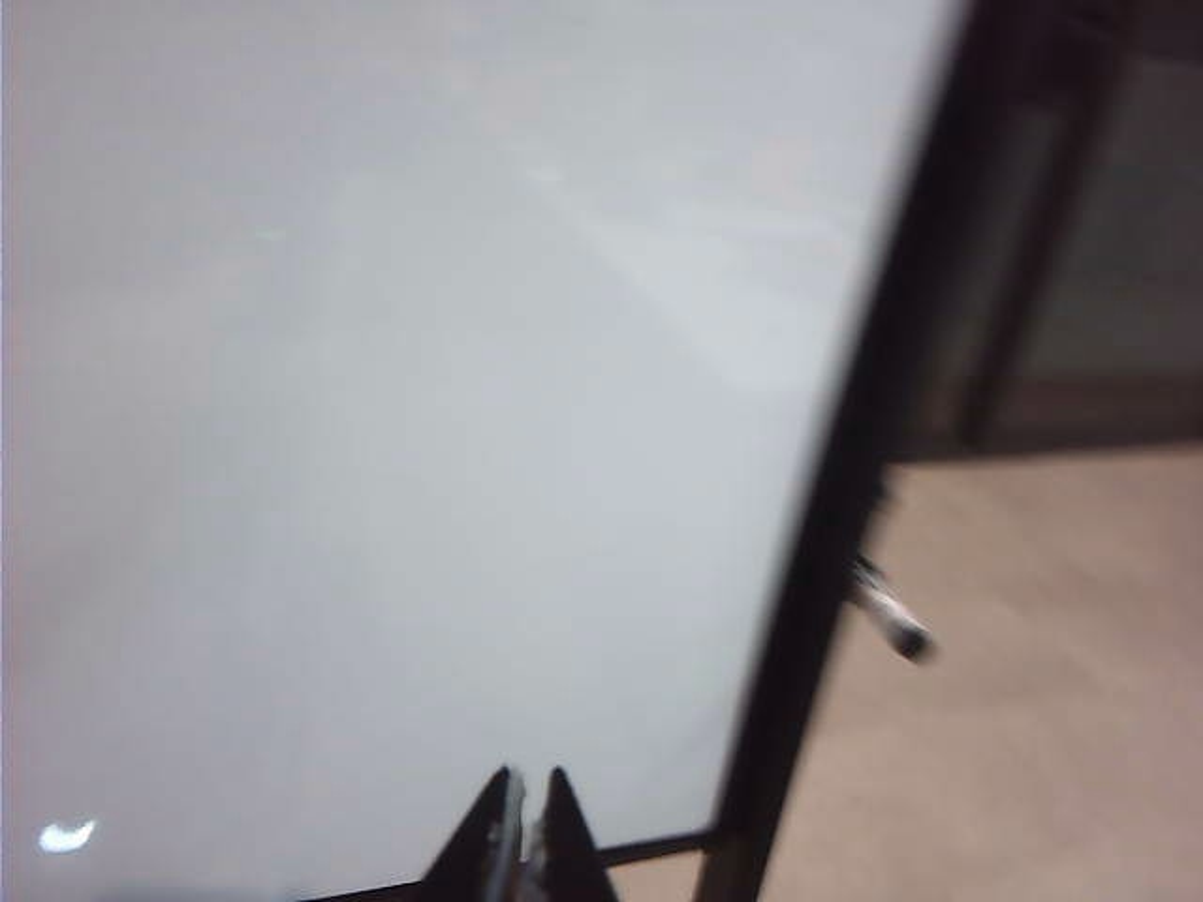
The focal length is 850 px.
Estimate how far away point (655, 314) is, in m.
0.332
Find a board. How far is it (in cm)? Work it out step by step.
Position in the image: (414, 414)
Endpoints: (14, 451), (816, 451)
Size in the image = 816 - 14 = 802 px
True size ~ 30.9 cm
Distance from the camera = focal length * true size / size in the image = 850 * 30.9 / 802 = 32.7 cm
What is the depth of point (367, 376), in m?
0.312
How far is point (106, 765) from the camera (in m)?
0.358
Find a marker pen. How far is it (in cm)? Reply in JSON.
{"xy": [895, 622], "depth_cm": 40.1}
